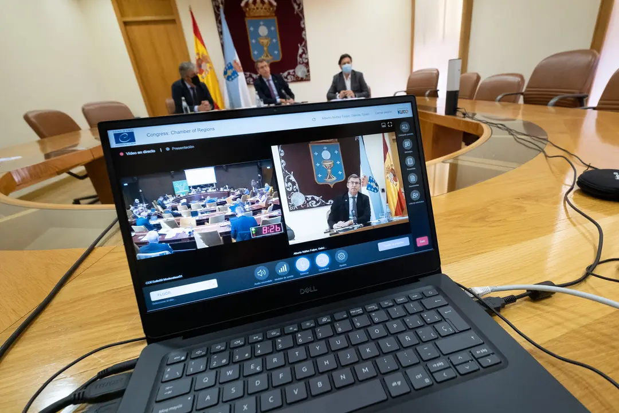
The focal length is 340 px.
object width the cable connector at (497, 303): 1.7 centimetres
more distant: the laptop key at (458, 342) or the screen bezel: The screen bezel
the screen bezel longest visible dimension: 31.2 centimetres
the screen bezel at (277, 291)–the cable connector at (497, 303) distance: 23.1 centimetres
